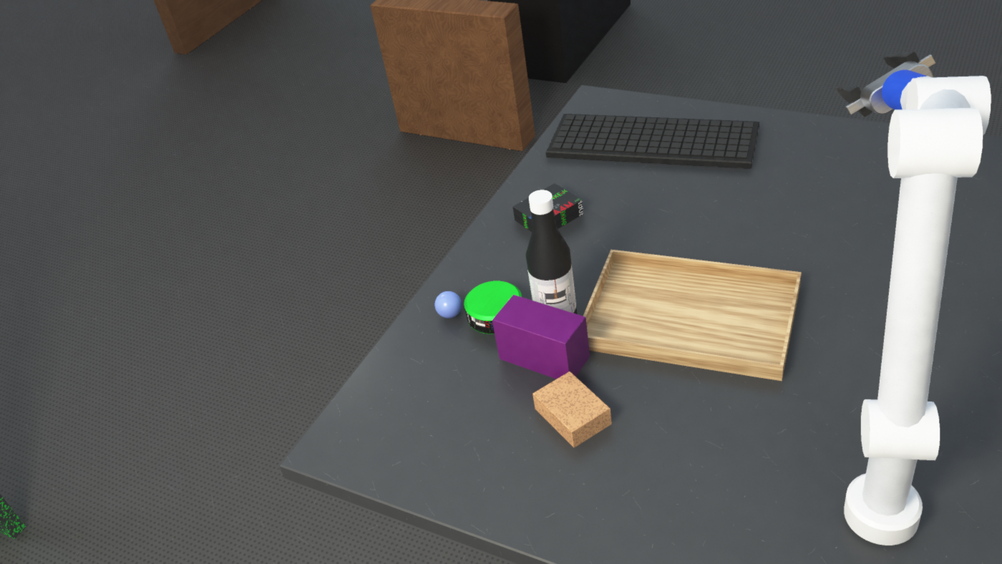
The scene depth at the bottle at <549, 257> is 1.24 m.
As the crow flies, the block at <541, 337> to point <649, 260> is 0.27 m.
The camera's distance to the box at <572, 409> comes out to 1.20 m.
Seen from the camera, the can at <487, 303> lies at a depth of 1.37 m.
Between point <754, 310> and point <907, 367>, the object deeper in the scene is point <754, 310>.
